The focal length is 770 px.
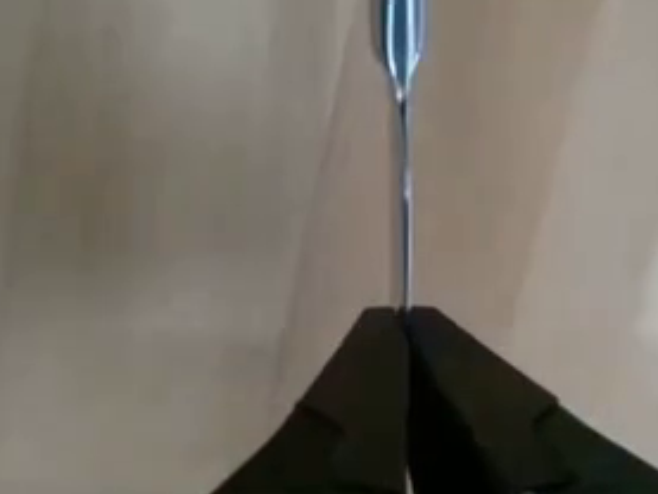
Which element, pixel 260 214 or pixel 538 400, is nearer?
pixel 538 400

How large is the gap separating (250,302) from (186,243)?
16mm

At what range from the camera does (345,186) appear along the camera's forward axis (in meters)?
0.131

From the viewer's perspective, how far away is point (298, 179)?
0.128 meters

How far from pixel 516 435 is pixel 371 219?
7.0cm

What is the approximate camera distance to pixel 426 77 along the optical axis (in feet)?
0.430

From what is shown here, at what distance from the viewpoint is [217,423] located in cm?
13.6

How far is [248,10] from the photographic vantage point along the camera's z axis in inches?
4.57

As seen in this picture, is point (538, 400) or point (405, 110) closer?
point (538, 400)

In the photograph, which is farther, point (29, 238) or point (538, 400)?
point (29, 238)

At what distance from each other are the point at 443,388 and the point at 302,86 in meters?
0.062

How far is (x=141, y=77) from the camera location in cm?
11.3

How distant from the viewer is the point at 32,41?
106 mm

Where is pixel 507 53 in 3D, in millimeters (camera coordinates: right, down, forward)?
(32, -34, 136)

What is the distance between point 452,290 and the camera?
0.147 metres

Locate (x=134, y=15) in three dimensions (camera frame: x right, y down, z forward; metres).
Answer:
(-0.028, -0.034, 0.110)

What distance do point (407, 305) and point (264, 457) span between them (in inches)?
3.17

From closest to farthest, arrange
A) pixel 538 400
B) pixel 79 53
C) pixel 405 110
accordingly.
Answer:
pixel 538 400 → pixel 79 53 → pixel 405 110

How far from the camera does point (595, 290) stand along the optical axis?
16.1 centimetres

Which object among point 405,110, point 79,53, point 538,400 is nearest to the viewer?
point 538,400

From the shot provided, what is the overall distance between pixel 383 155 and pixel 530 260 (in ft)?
0.132

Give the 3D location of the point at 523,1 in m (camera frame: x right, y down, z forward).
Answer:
(0.034, -0.043, 0.134)
